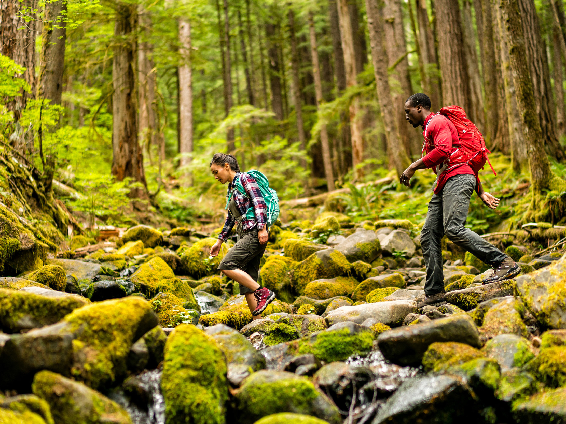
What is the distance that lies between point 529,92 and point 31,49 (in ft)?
31.4

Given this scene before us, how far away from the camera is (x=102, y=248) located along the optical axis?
8.02 meters

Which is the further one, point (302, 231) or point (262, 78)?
point (262, 78)

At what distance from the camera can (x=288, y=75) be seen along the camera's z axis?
26.8 metres

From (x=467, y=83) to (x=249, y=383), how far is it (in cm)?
1248

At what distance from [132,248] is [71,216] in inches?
88.9

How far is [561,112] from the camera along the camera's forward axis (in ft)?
76.2

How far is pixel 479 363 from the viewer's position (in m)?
2.96

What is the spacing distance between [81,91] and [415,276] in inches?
636

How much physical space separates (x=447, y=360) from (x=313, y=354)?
1007mm

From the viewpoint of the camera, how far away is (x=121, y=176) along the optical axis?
12.0m

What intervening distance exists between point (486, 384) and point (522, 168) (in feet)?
26.8

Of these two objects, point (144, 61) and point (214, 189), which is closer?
point (214, 189)

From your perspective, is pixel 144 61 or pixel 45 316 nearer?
pixel 45 316

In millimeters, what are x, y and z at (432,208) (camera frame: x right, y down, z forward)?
(1723, -44, 5000)

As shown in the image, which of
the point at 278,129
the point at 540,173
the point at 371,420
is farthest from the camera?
the point at 278,129

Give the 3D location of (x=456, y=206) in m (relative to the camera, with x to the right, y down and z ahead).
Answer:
(1.82, -0.06, 4.56)

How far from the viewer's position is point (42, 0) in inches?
249

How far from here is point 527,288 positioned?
12.3 ft

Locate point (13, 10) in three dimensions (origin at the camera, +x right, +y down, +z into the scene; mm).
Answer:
(-5293, -3966, 8464)

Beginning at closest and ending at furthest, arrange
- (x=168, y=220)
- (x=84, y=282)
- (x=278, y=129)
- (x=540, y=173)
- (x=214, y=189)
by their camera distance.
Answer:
(x=84, y=282) → (x=540, y=173) → (x=168, y=220) → (x=214, y=189) → (x=278, y=129)

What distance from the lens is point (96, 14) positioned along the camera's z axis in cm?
1074

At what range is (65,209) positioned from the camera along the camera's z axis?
29.2ft
